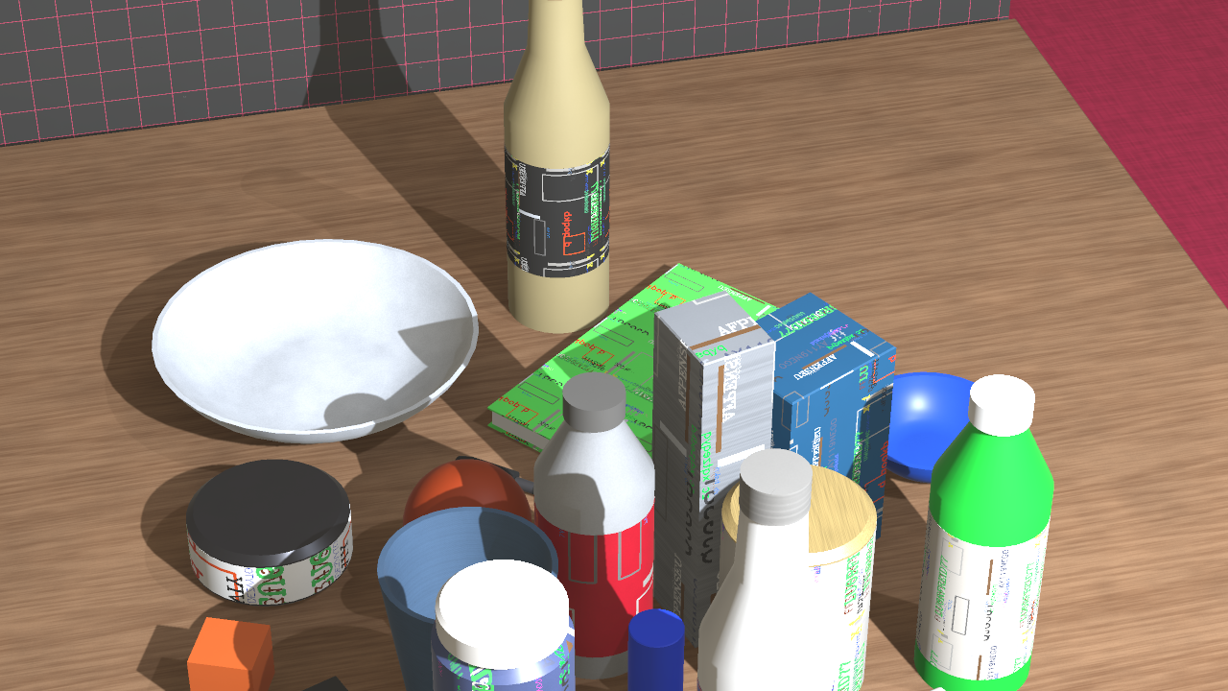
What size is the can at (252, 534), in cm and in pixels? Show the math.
Actual size ≈ 8.3 cm
Edge pixels: (188, 540), (351, 525)
Size in pixels = √((351 - 188)² + (540 - 525)²) = 164 px
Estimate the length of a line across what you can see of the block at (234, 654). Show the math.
Actual size ≈ 4.0 cm
Edge pixels: (191, 654), (272, 654)
Size in pixels = 272 - 191 = 81 px
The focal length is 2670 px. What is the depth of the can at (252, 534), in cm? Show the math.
Distance = focal length · actual size / size in pixels = 2670 · 8.3 / 164 = 135.1 cm
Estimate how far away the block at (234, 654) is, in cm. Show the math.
Distance = focal length · actual size / size in pixels = 2670 · 4.0 / 81 = 131.9 cm
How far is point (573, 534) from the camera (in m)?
1.281
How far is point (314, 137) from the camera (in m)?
1.735
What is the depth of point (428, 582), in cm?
130.4
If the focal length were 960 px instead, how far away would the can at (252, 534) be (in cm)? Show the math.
Distance = focal length · actual size / size in pixels = 960 · 8.3 / 164 = 48.6 cm
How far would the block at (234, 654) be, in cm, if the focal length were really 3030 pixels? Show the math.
Distance = focal length · actual size / size in pixels = 3030 · 4.0 / 81 = 149.6 cm
